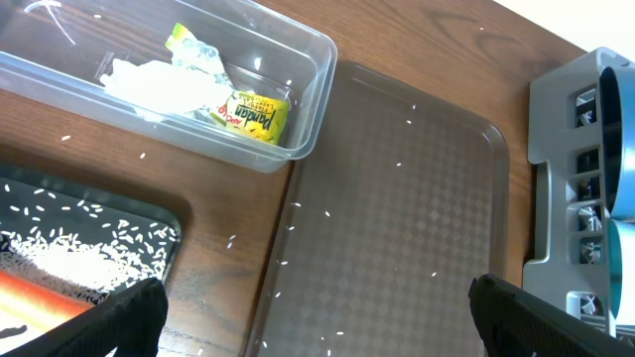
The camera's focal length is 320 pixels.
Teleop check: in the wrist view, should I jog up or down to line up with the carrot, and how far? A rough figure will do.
12 cm down.
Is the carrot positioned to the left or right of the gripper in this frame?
Left.
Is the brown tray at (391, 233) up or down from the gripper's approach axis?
Down.
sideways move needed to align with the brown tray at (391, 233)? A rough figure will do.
9 cm right.
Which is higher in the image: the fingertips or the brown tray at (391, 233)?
The brown tray at (391, 233).
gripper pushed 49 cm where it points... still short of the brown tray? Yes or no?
No.
